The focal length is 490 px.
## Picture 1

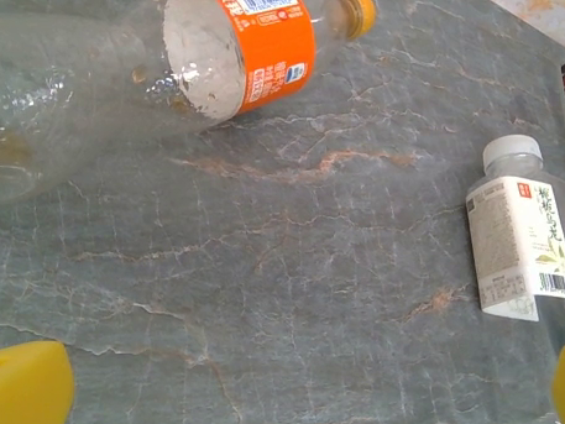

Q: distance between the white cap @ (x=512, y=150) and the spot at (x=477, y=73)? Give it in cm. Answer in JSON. {"estimate_cm": 11.7}
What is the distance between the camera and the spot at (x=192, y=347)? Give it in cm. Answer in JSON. {"estimate_cm": 23.2}
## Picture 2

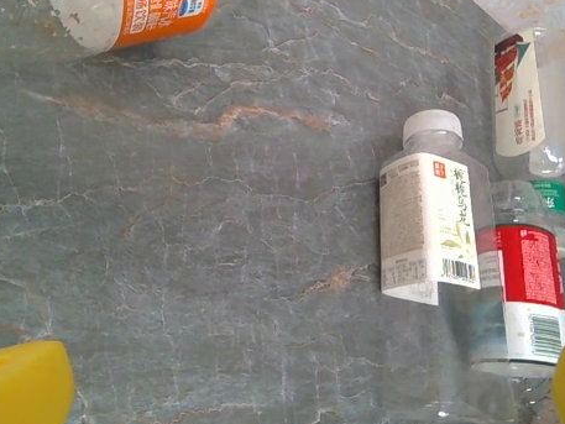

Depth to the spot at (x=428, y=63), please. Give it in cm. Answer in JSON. {"estimate_cm": 40.4}
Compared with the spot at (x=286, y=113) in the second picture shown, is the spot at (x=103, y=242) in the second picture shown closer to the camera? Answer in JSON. {"estimate": true}
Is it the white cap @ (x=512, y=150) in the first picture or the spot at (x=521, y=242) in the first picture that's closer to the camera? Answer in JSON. {"estimate": "spot at (x=521, y=242) in the first picture"}
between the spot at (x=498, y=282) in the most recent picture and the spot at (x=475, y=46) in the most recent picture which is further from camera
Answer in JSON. {"estimate": "spot at (x=475, y=46) in the most recent picture"}
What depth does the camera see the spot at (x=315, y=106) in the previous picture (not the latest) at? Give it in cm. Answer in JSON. {"estimate_cm": 32.1}
